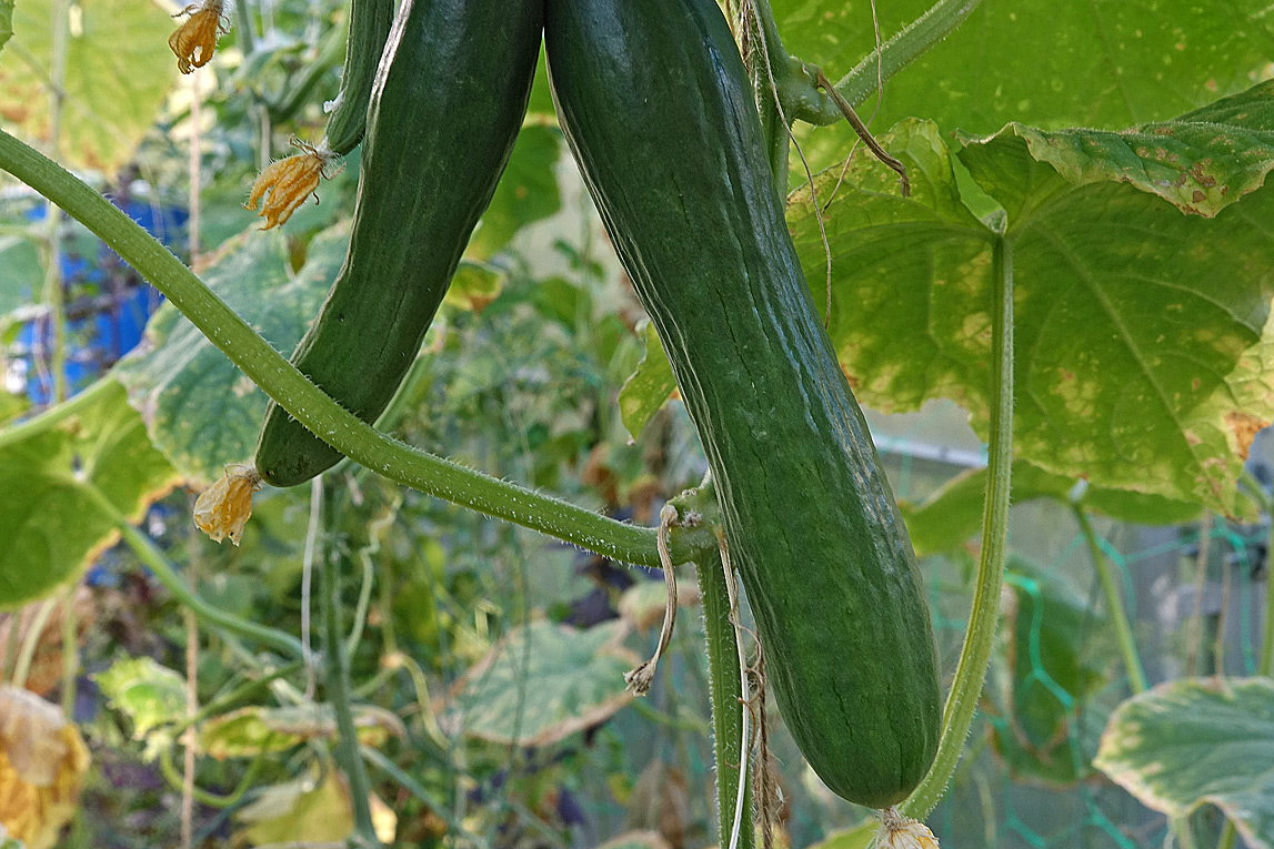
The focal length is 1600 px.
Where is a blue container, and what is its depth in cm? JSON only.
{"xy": [98, 304], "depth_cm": 115.6}
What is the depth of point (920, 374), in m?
0.59
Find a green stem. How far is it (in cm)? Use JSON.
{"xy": [989, 553], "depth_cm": 45.7}
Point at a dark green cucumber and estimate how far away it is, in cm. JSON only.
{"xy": [742, 346], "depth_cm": 38.7}
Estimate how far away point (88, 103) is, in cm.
108.1
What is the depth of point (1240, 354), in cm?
55.1
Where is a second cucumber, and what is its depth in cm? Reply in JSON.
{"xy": [424, 165], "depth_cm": 39.6}
